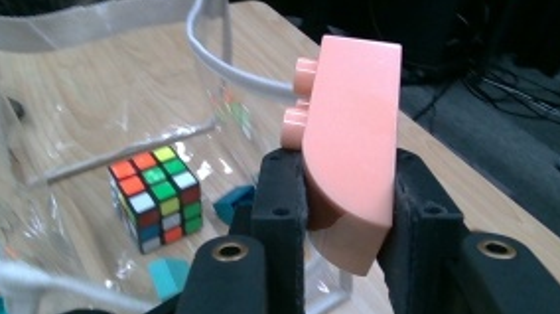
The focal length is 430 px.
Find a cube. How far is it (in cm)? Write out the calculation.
Location: (154, 182)
Edge pixels: (142, 153), (174, 242)
Size in the image = sqrt((174 - 142)^2 + (242 - 153)^2) = 95 px
True size: about 7.9 cm
Distance = focal length * true size / size in the image = 430 * 7.9 / 95 = 35.8 cm
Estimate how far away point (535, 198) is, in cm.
144.3
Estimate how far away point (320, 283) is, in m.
0.359
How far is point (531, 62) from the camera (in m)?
2.130
